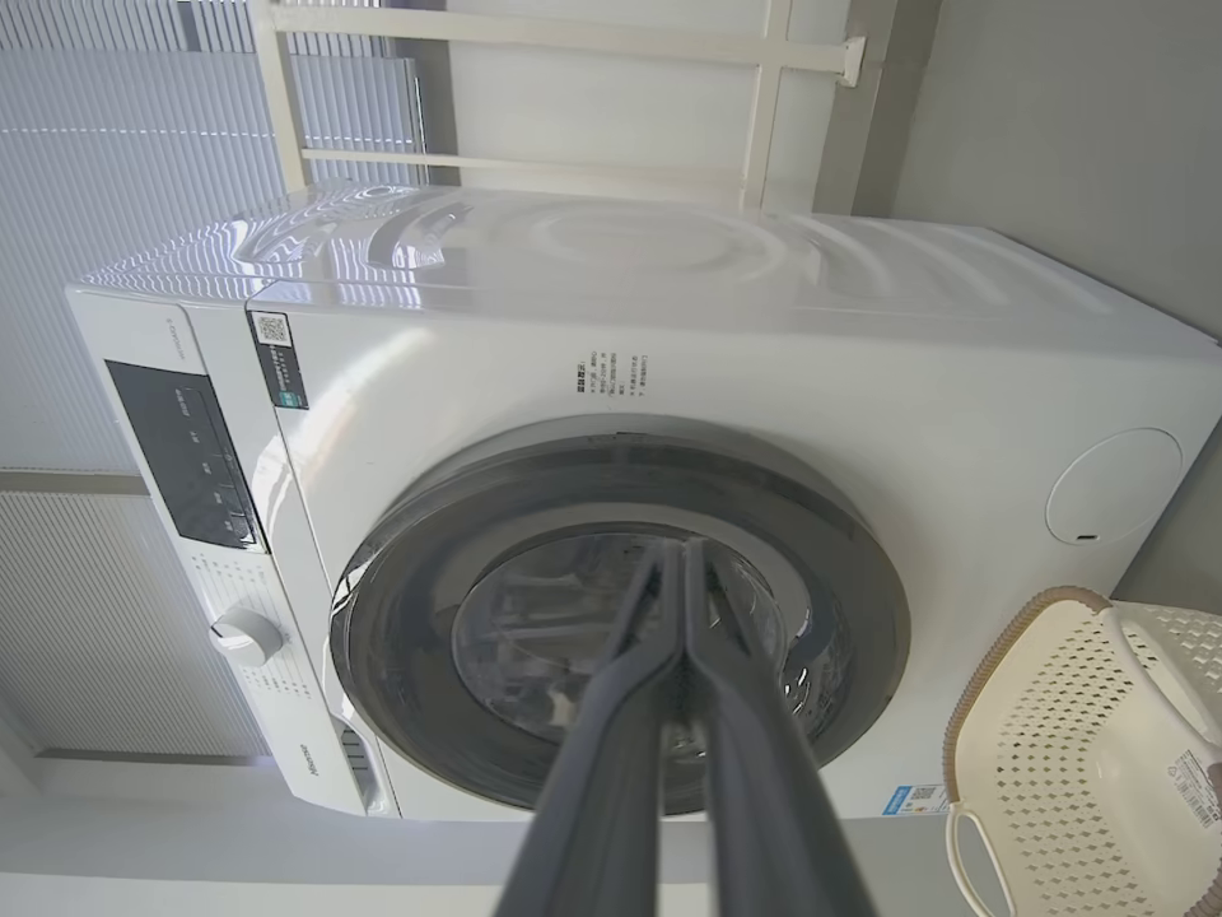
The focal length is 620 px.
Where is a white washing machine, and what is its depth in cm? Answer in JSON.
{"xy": [463, 386], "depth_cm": 36.3}
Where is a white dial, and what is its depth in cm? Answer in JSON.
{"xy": [248, 638], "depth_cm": 45.1}
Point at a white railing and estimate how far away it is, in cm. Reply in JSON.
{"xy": [769, 52], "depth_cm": 94.6}
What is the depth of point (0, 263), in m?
1.038
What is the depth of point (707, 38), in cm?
93.5
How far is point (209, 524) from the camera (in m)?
0.420
